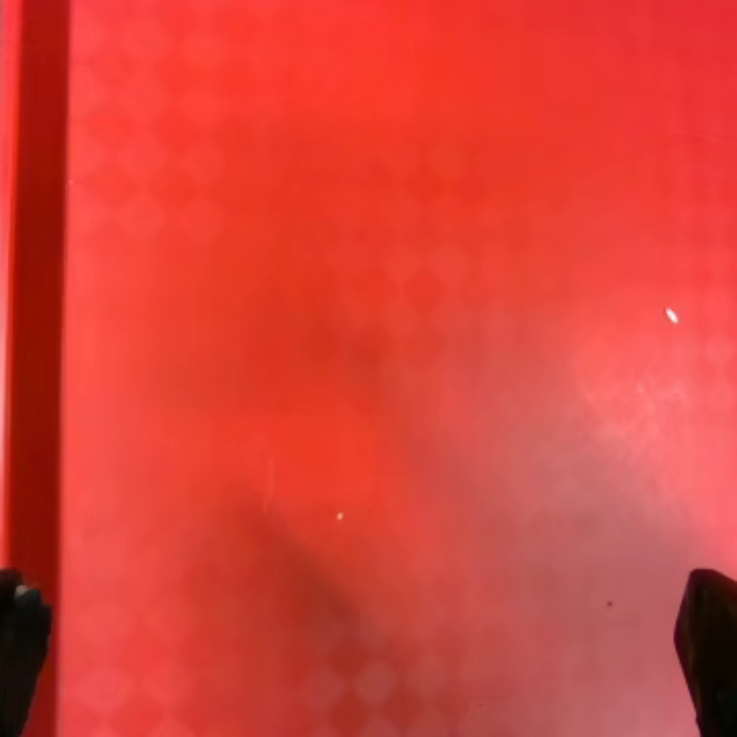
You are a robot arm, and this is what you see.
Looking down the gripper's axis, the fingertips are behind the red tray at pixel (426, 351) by 125 mm.
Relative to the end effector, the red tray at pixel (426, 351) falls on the right.
